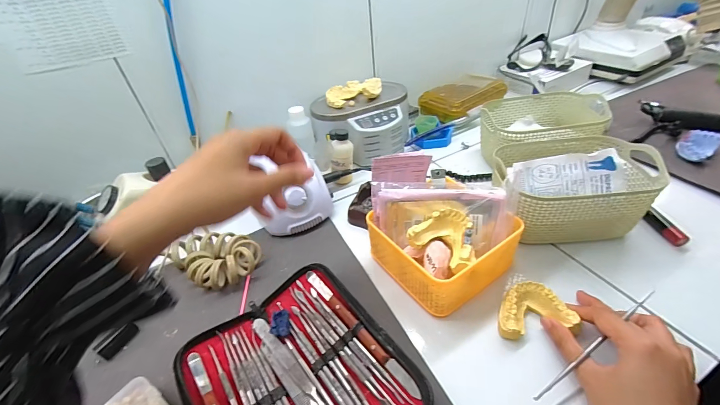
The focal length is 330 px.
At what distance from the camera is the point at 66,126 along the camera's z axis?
483mm

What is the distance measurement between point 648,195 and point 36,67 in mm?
730

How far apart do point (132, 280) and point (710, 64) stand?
108.7cm

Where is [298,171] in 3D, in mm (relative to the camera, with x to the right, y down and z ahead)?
(-51, -26, 271)

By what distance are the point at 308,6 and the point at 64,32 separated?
0.40 m

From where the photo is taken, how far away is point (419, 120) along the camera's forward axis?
0.63 metres

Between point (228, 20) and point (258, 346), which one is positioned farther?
point (228, 20)

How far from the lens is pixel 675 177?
47.6 cm

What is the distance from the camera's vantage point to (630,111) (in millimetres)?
606

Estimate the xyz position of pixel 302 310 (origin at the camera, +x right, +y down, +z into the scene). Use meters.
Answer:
(-0.062, 0.115, 0.348)

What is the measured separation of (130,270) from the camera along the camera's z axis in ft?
0.62

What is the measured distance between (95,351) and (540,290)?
0.46 m

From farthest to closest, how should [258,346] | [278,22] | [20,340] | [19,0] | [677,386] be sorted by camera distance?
1. [278,22]
2. [19,0]
3. [258,346]
4. [677,386]
5. [20,340]

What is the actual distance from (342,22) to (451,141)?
1.183 ft

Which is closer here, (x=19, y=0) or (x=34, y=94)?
(x=19, y=0)

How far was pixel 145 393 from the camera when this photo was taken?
0.952ft

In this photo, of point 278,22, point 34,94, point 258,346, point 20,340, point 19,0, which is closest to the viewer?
point 20,340

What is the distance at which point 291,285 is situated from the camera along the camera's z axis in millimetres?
372

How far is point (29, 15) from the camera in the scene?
15.03 inches

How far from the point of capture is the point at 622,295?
13.24 inches

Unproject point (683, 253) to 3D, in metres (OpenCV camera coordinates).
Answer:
(0.368, 0.058, 0.372)

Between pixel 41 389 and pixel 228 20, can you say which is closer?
pixel 41 389

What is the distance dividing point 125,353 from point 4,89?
376 mm
